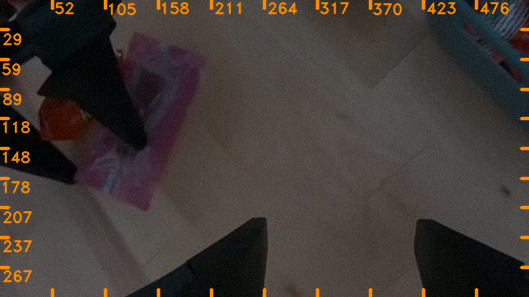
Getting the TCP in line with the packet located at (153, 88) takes 11.8 centimeters to the left and 1.6 centimeters up.
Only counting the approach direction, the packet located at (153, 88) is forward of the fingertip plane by 16.1 centimeters.
